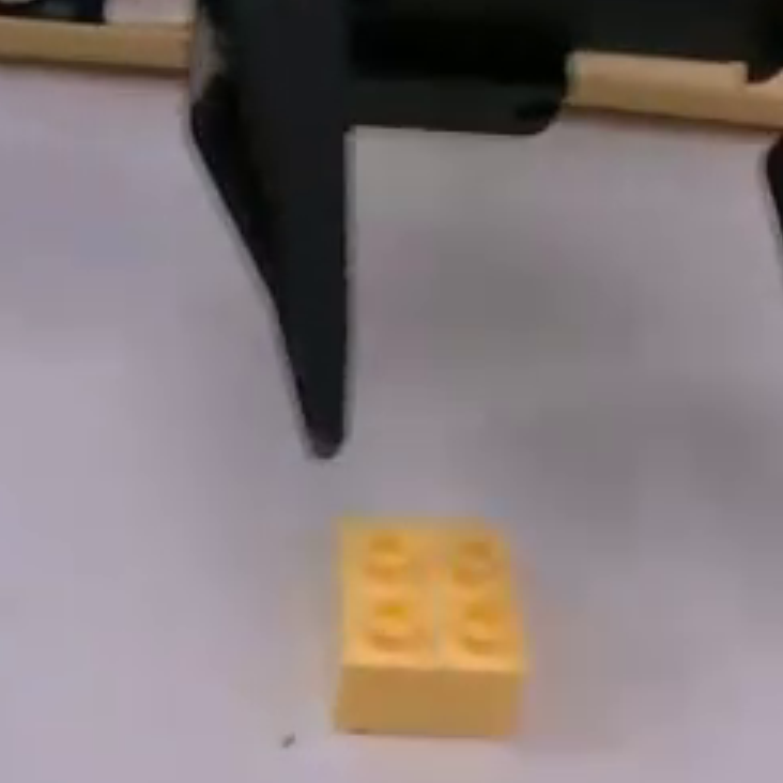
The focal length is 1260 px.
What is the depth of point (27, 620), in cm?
23.9
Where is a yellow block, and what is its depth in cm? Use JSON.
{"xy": [434, 659], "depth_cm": 21.5}
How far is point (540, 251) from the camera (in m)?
0.35
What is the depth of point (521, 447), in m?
0.29
